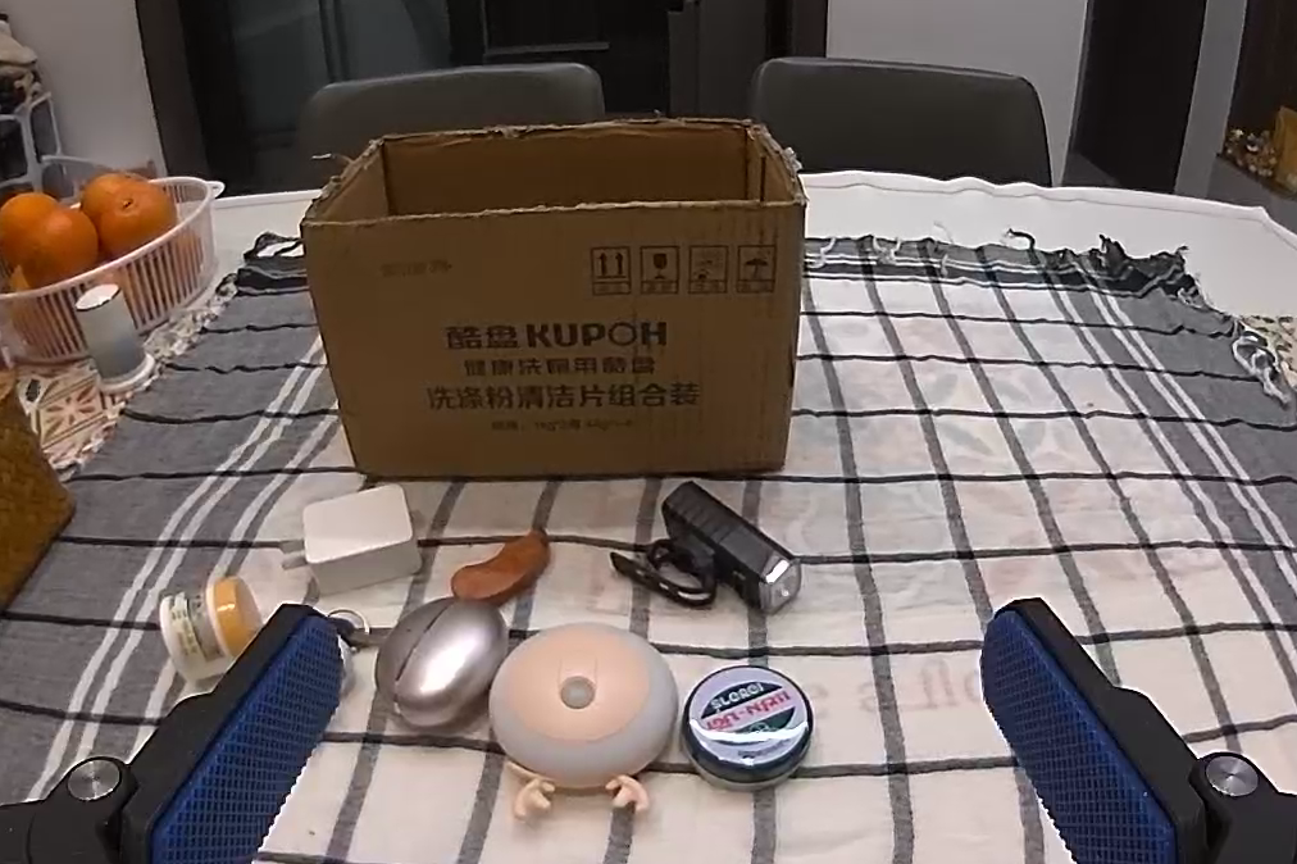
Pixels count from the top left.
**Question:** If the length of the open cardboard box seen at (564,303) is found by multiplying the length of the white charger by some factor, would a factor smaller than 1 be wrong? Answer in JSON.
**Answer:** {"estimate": "yes"}

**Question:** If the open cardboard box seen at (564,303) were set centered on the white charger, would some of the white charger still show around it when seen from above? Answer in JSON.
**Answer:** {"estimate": "no"}

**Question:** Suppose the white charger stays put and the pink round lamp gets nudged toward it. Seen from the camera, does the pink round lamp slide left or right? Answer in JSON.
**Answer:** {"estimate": "left"}

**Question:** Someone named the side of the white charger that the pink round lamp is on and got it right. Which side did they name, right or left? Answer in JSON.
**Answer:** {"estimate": "right"}

